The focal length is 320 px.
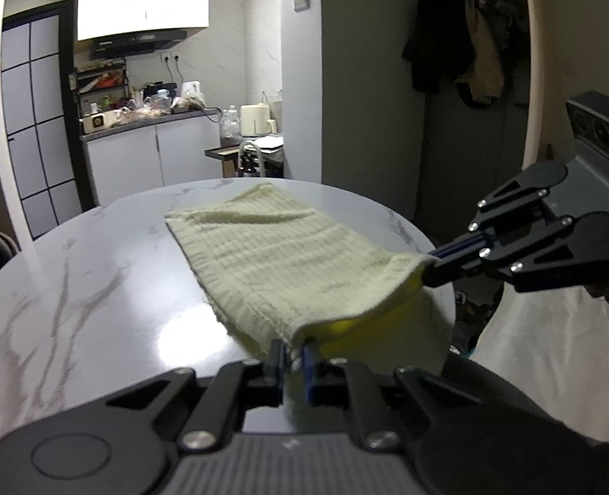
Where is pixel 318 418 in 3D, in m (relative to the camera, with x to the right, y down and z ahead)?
(0.008, 0.089, 0.146)

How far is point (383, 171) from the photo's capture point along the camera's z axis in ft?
5.285

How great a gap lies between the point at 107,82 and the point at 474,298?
275.3 cm

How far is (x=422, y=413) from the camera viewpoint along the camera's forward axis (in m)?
0.066

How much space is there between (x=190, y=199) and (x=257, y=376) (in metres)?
0.423

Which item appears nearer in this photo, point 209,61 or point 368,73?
point 368,73

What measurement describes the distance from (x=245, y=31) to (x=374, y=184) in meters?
2.050

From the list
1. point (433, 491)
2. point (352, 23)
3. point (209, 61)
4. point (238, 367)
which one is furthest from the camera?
point (209, 61)

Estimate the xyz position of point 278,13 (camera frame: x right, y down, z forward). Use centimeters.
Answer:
(-18.4, -196.5, 206.2)

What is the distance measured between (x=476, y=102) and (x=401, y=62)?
45.3 centimetres

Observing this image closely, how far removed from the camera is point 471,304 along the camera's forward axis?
4.290 ft

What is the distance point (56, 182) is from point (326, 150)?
2079 millimetres

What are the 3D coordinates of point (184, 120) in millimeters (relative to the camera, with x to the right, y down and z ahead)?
(-813, -897, 1924)

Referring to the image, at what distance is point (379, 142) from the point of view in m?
1.509

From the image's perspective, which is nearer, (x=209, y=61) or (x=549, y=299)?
(x=549, y=299)

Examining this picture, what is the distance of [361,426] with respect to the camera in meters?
0.061

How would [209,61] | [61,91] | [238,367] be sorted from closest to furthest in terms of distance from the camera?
[238,367], [61,91], [209,61]

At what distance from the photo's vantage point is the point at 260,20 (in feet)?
7.239

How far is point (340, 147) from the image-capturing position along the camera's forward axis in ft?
4.374

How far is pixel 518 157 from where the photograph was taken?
1332 mm

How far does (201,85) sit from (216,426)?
281.4cm

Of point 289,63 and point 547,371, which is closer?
point 547,371

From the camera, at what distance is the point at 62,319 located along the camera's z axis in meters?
0.207
